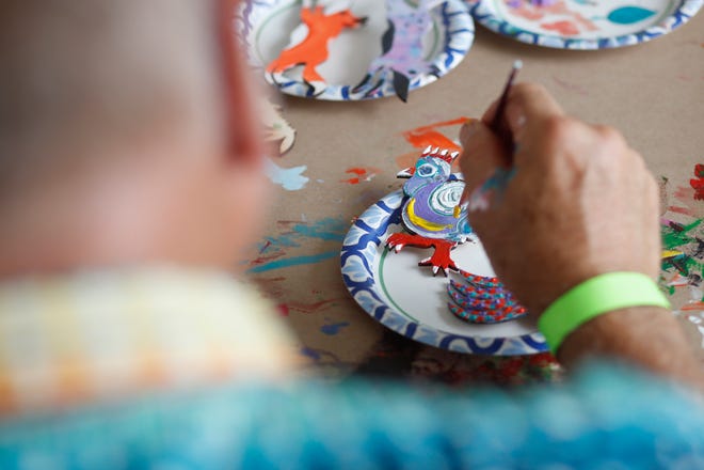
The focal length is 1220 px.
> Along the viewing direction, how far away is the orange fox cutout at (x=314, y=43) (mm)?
1130 mm, roughly.
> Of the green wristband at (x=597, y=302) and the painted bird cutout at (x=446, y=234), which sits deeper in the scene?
I'd go with the painted bird cutout.
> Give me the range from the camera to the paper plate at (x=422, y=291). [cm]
Its depth is about 89.0 cm.
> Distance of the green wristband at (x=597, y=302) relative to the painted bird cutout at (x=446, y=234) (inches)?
~7.6 in
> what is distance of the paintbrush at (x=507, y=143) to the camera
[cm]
Looks like 84.2 cm.
